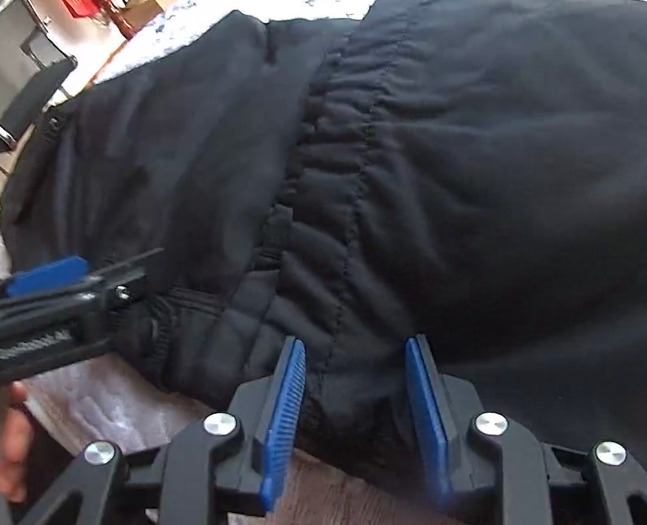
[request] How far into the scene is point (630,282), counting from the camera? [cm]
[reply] 9.5 centimeters
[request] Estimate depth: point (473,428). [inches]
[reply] 2.9 inches
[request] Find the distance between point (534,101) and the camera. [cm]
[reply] 11.8 centimeters
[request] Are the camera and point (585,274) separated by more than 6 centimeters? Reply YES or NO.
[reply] YES
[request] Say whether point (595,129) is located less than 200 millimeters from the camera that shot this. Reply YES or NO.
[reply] YES
